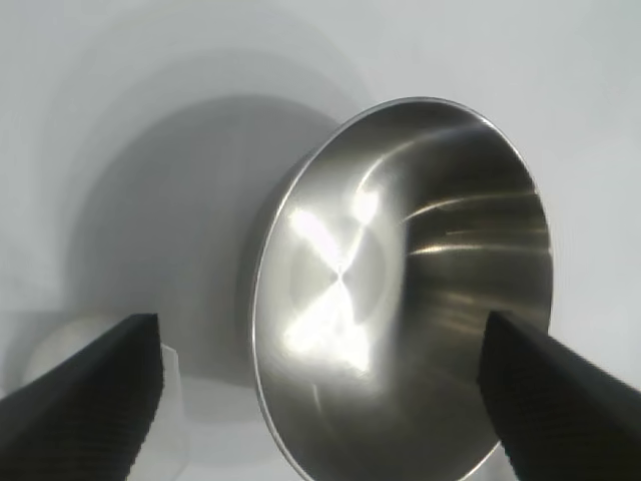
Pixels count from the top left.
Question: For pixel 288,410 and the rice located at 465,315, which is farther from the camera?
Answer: not in frame

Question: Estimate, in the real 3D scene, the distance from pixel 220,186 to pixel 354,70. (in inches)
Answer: 5.2 inches

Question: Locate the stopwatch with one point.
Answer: no stopwatch in this image

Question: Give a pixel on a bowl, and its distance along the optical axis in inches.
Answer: 422,251, 14.6 inches

